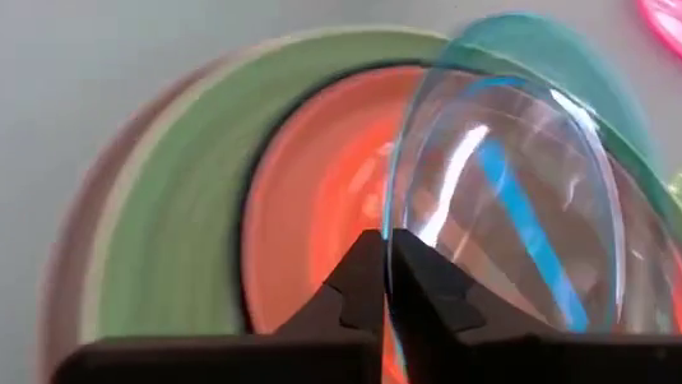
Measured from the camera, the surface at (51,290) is 149 mm away.
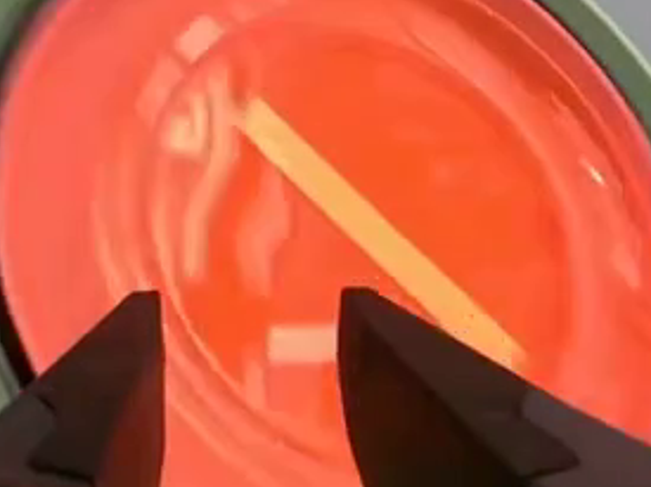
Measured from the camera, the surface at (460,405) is 75 mm away.
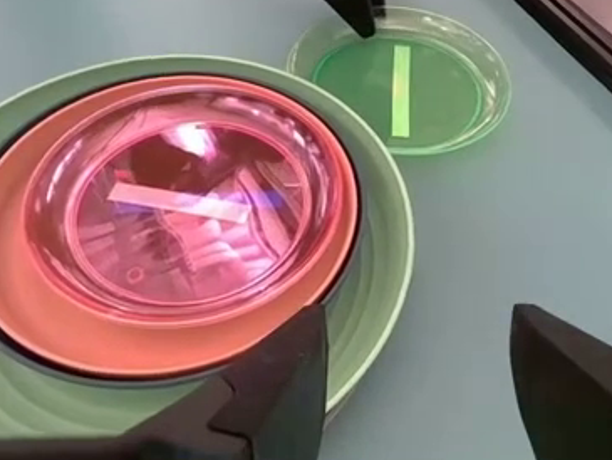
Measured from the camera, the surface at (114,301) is 247 mm away.
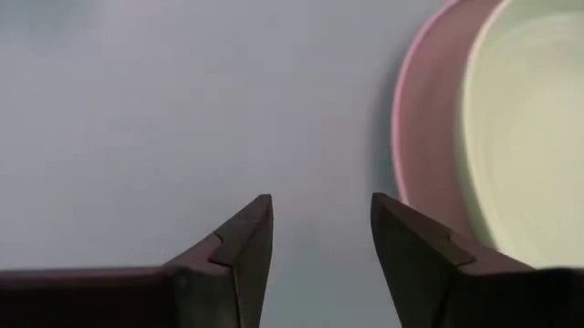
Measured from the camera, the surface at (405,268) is 79 mm away.
